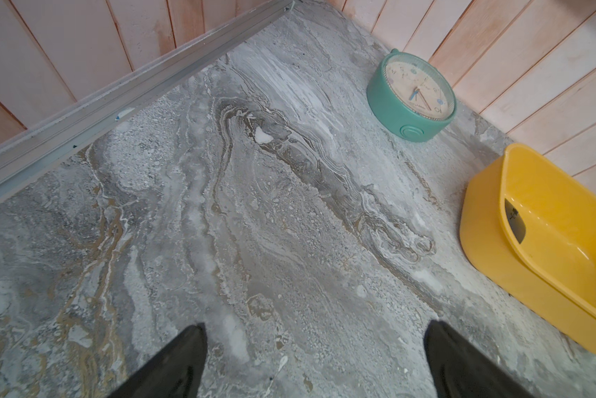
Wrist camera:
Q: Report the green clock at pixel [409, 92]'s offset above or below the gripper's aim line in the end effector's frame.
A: up by 6.3 cm
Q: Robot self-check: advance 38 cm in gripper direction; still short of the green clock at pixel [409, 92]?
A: nope
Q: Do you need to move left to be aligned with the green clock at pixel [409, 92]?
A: nope
